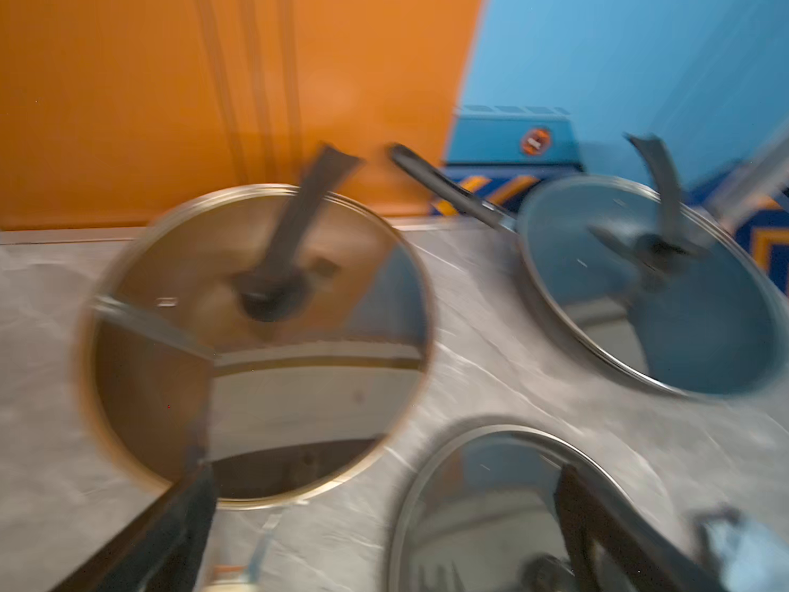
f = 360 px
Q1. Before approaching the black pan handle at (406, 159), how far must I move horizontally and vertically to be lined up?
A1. Translate 21 mm right and 18 mm up.

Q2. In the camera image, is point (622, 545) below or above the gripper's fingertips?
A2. Point (622, 545) appears below the gripper's fingertips in the camera image.

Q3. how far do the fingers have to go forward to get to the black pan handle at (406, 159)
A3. It's 393 mm.

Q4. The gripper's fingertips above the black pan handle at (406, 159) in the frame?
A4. No.

